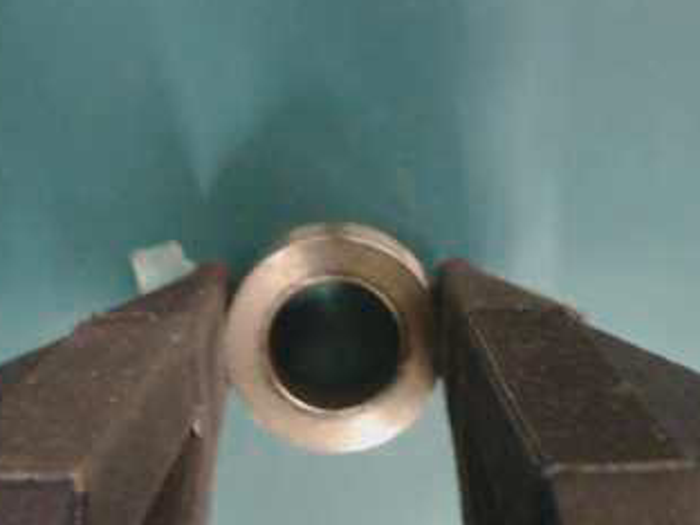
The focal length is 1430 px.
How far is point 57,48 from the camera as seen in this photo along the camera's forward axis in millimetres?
163

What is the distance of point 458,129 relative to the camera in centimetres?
16.6

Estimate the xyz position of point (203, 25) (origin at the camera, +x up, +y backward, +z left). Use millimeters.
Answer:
(27, -163, 17)

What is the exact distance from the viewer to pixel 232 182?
166 mm

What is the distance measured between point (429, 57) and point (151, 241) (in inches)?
1.53

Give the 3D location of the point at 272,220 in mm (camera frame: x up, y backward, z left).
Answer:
(5, -167, 9)

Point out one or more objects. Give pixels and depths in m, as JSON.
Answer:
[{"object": "washer", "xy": [333, 337], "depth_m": 0.173}]

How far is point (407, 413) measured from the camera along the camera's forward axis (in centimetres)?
17.2

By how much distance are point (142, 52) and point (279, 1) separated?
0.66 inches

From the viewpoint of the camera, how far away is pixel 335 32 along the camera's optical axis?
164 mm

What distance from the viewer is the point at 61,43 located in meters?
0.16

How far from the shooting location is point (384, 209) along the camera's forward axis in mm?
167

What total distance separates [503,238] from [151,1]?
0.162ft

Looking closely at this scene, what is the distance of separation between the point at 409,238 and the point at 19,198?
0.150 feet

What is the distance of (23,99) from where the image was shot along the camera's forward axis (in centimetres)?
16.4
